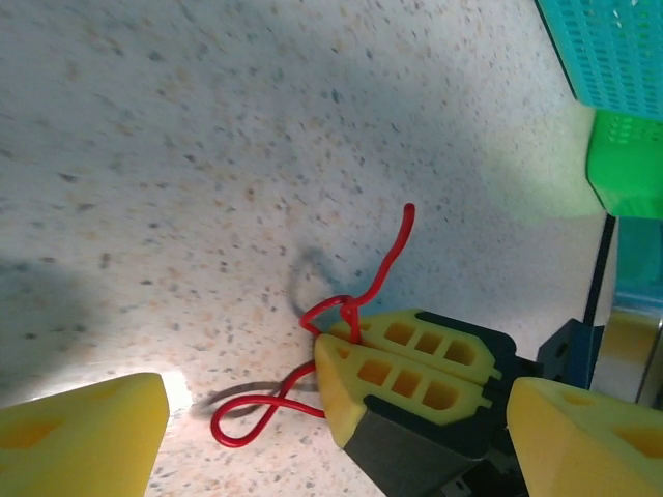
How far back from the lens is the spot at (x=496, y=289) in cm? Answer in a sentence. In this image, the depth of the spot at (x=496, y=289) is roughly 30.5 centimetres.
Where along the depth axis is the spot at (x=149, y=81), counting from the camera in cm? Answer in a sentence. The spot at (x=149, y=81) has a depth from the camera of 10.2 centimetres.
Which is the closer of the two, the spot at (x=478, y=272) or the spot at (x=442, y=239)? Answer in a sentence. Of the two, the spot at (x=478, y=272) and the spot at (x=442, y=239), the one nearest the camera is the spot at (x=442, y=239).
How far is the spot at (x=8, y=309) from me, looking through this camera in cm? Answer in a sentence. The spot at (x=8, y=309) lies at roughly 8.9 centimetres from the camera.
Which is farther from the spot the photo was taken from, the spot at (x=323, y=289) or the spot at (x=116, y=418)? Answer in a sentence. When the spot at (x=323, y=289) and the spot at (x=116, y=418) are compared by camera distance, the farther is the spot at (x=323, y=289).
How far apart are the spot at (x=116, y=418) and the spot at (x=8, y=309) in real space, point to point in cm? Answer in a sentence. The real-world distance between the spot at (x=116, y=418) and the spot at (x=8, y=309) is approximately 4.0 centimetres.
